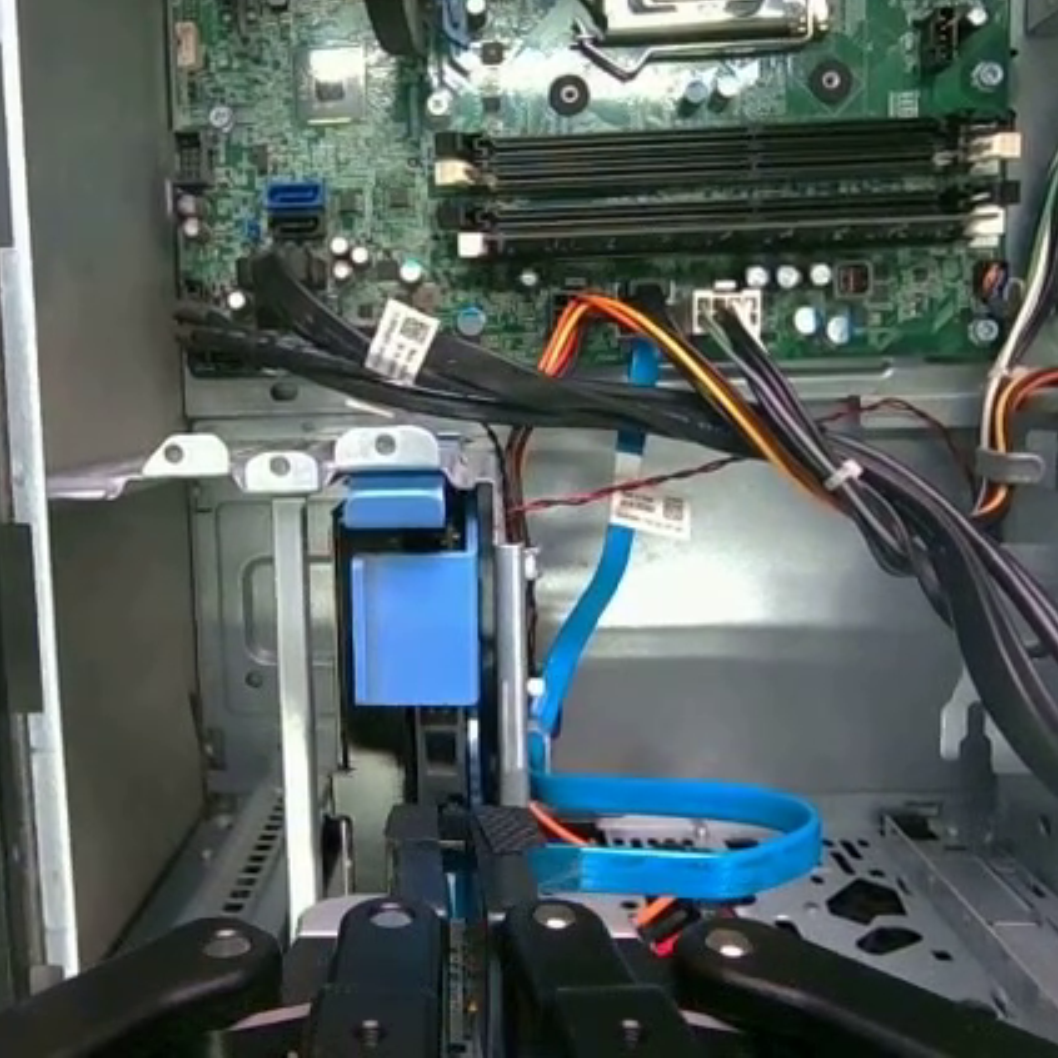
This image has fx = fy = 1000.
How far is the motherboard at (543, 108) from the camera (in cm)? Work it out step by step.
True size ≈ 24.7 cm
Edges: (173, 108), (1009, 108)
Apparent size = 1009 - 173 = 836 px
Depth = focal length · true size / apparent size = 1000 · 24.7 / 836 = 29.5 cm
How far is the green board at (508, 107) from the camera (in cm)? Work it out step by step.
True size ≈ 24.6 cm
Edges: (176, 107), (1006, 107)
Apparent size = 1006 - 176 = 830 px
Depth = focal length · true size / apparent size = 1000 · 24.6 / 830 = 29.6 cm
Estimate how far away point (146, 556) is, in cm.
28.6
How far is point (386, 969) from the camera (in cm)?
10.3
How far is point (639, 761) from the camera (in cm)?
33.3
